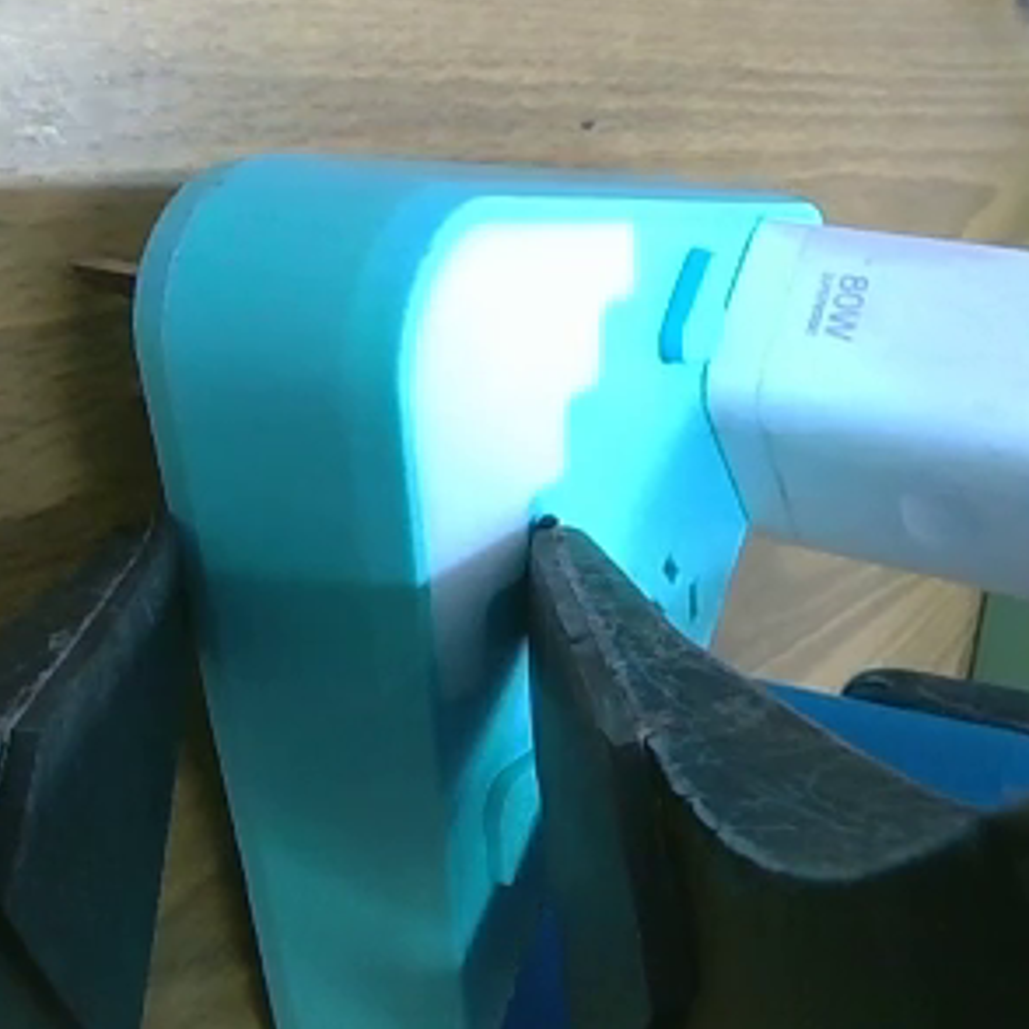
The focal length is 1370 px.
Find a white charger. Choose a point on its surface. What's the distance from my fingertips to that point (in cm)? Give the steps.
Where the fingertips would meet: pixel (358, 547), depth ≈ 14.9 cm
White charger: pixel (943, 411), depth ≈ 16.5 cm
Forward = object depth − fingertip depth = 16.5 − 14.9 = 1.6 cm
Right of the fingertips ≈ 7.0 cm
Down from the fingertips ≈ -1.5 cm
Straight-line distance = √(forward² + right² + down²) = √(1.6² + 7.0² + (-1.5)²) = 7.3 cm
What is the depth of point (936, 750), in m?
0.145
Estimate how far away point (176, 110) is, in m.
0.161
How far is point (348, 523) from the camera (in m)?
0.126
